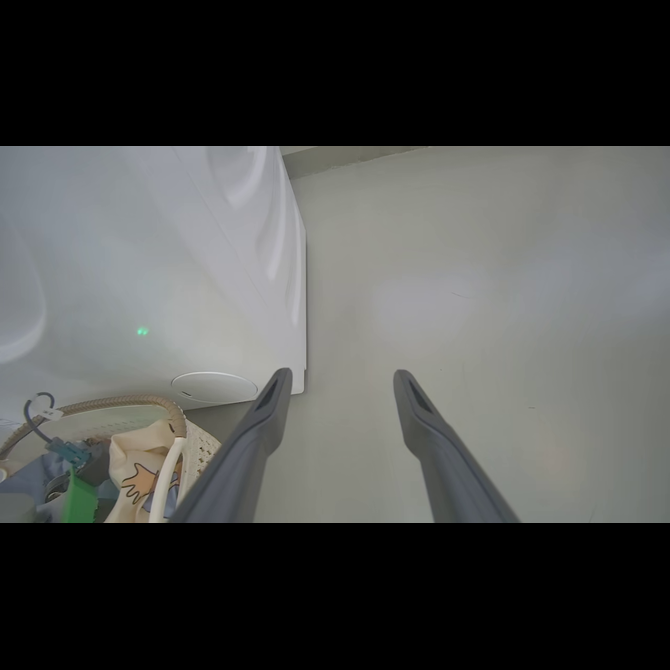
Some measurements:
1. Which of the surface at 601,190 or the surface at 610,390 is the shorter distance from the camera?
the surface at 610,390
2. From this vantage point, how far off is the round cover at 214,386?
about 33.4 cm
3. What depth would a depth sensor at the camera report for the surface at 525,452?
about 30.0 cm
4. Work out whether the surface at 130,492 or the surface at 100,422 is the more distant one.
the surface at 100,422
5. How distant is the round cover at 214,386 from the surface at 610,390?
about 51.3 cm
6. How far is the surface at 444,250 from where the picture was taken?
about 51.6 cm
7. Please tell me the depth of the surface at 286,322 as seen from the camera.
about 35.1 cm
